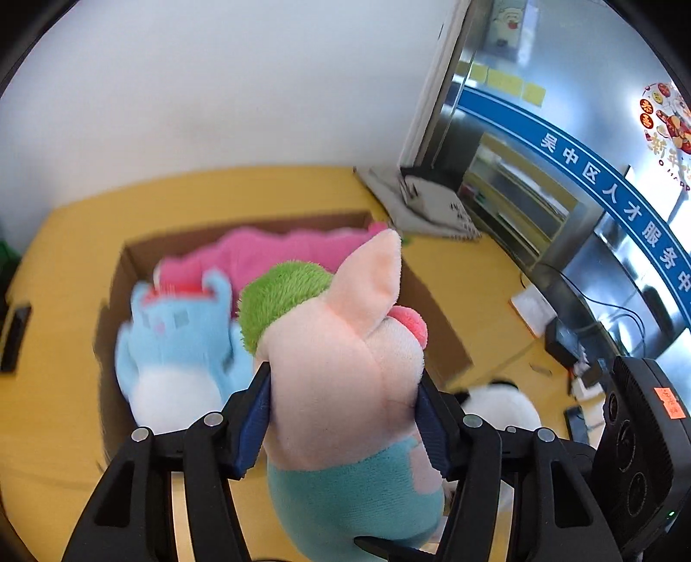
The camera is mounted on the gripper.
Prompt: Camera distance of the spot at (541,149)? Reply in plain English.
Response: Maybe 0.508 m.

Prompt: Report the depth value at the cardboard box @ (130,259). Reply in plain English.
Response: I'd say 0.318 m.

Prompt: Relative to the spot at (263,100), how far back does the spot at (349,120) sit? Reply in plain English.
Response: 0.144 m more distance.

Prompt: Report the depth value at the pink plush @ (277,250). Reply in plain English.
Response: 0.334 m from the camera.

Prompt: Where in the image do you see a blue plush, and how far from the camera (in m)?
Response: (173,341), 0.199 m

